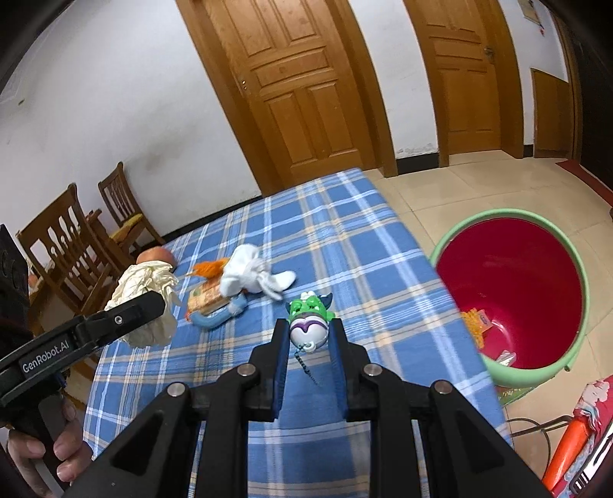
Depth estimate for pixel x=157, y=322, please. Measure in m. 0.140
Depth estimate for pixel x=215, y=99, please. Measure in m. 1.132
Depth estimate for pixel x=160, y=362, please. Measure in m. 0.246
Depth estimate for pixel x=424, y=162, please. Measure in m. 1.440
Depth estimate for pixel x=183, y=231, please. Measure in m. 1.811
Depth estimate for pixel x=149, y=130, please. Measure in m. 1.190
